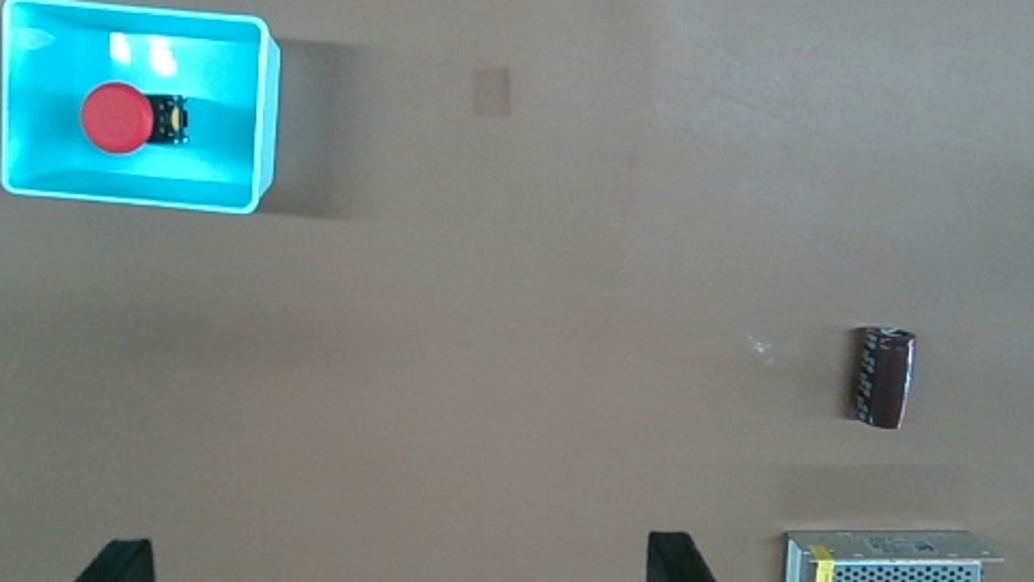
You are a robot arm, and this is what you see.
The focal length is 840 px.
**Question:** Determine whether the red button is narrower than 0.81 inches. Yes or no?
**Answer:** No

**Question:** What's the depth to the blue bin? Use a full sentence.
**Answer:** In camera coordinates, the blue bin has a depth of 20.2 inches.

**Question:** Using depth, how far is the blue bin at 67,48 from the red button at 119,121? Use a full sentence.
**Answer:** The distance from the blue bin at 67,48 to the red button at 119,121 is 3.9 inches.

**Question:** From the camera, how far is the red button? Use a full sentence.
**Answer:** The picture puts the red button at a depth of 17.7 inches.

